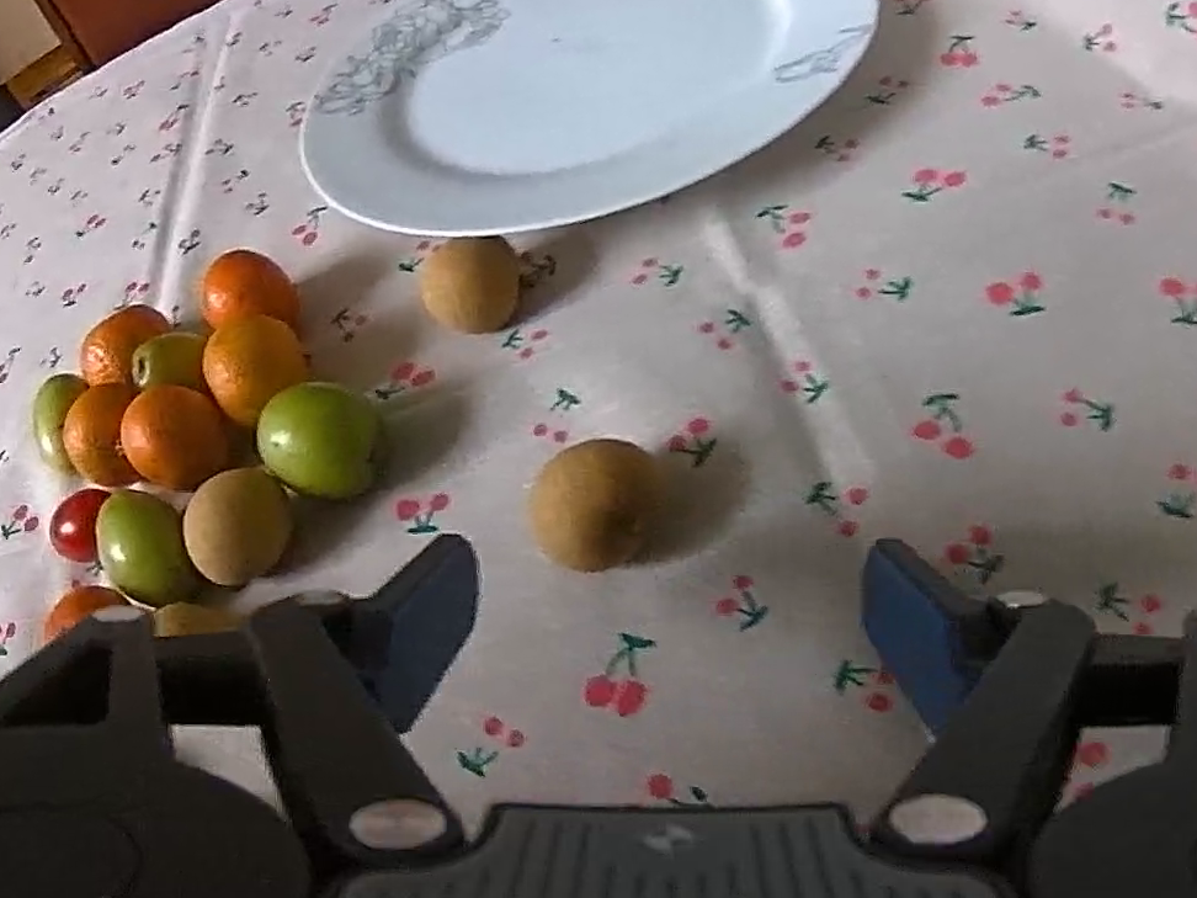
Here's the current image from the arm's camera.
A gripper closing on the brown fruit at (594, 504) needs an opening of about 2.6 centimeters.
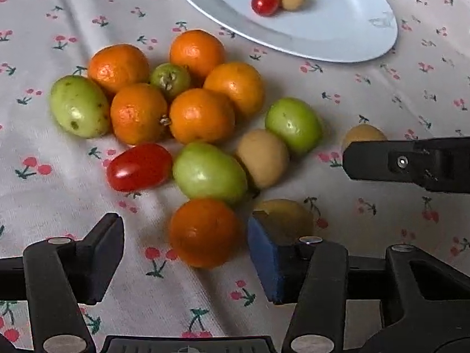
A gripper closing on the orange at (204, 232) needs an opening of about 3.0 centimeters.
